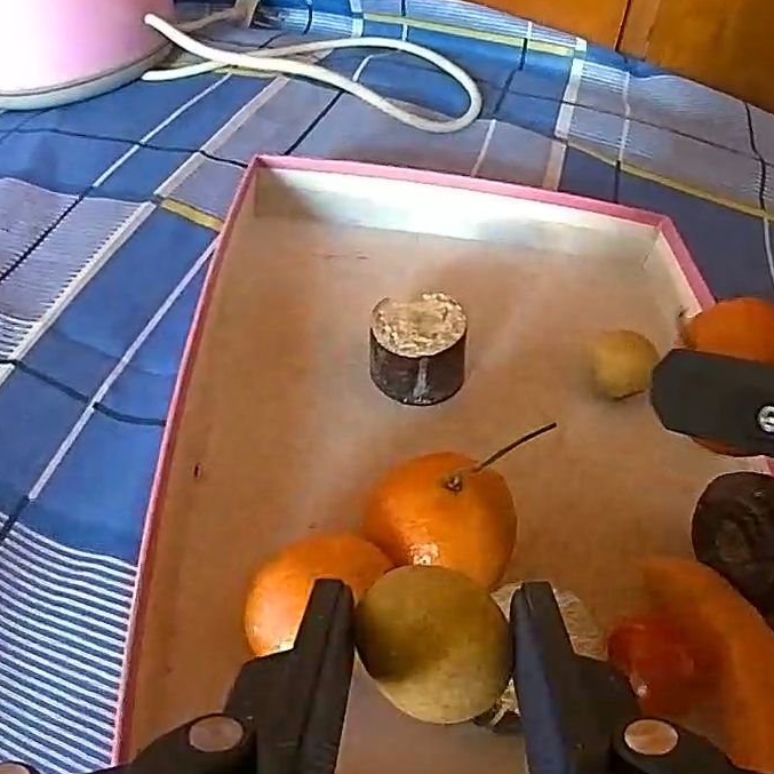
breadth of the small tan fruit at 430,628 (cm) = 2.3
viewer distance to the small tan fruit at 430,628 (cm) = 10.8
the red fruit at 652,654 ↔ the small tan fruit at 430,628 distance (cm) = 8.2
